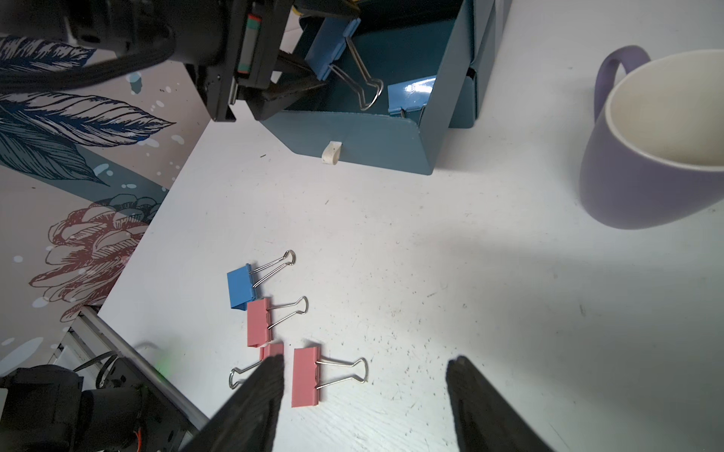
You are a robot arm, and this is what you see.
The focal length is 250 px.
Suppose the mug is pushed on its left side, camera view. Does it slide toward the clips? no
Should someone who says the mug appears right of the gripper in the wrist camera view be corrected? no
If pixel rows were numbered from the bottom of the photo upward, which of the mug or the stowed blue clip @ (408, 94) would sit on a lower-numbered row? the mug
